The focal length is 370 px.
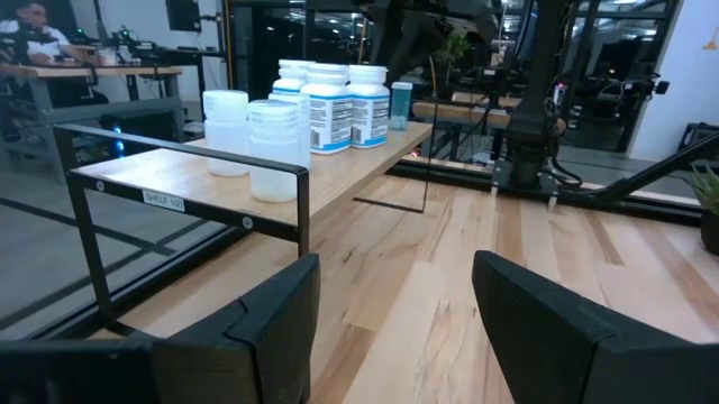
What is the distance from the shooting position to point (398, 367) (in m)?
0.303

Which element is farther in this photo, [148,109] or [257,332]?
[148,109]

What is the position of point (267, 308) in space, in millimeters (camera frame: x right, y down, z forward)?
(-18, 20, 70)

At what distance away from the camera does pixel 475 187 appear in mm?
742

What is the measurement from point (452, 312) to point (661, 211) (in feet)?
1.708

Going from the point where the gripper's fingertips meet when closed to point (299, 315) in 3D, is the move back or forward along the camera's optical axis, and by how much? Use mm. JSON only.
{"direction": "back", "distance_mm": 27}

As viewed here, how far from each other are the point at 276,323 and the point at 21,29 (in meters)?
3.844

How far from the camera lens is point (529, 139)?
66.5 centimetres

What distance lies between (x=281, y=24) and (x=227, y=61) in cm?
78.3

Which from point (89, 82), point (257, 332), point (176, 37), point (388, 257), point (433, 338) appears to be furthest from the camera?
point (176, 37)

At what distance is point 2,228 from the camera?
2.365 m

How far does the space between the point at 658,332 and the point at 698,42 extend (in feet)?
18.149

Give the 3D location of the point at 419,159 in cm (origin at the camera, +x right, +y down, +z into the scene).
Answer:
(13.1, -10.7, 84.4)

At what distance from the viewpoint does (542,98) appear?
0.633 meters

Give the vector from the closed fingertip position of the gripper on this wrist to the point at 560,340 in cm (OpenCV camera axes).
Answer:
(2.6, 0.5, -4.4)

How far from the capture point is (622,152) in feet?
14.812

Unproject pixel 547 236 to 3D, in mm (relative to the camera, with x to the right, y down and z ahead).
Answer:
(283, 46, 555)

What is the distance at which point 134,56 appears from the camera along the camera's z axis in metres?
3.110

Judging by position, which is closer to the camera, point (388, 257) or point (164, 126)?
point (388, 257)

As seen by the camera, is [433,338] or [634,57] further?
[634,57]

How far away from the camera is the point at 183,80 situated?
3.794 m

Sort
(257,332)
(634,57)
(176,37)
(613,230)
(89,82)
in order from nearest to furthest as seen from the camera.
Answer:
(257,332)
(613,230)
(89,82)
(176,37)
(634,57)

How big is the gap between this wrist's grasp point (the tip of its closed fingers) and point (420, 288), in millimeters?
314

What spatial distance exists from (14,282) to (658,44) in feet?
19.497

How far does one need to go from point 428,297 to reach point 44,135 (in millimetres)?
4026

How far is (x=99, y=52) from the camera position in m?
2.778

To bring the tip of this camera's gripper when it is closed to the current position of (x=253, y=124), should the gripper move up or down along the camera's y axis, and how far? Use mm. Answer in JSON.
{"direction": "up", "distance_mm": 70}
